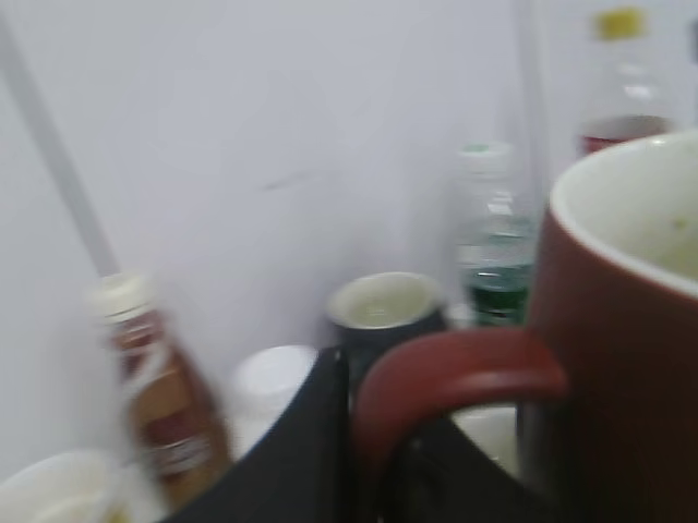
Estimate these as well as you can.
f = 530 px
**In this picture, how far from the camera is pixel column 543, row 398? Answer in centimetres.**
7.2 centimetres.

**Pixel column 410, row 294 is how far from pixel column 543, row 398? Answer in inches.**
12.7 inches.

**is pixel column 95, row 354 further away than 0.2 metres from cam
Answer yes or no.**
Yes.

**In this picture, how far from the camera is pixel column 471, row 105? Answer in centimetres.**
47.0 centimetres.

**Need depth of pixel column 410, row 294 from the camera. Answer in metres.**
0.395 metres.

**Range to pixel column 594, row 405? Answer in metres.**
0.068 metres.

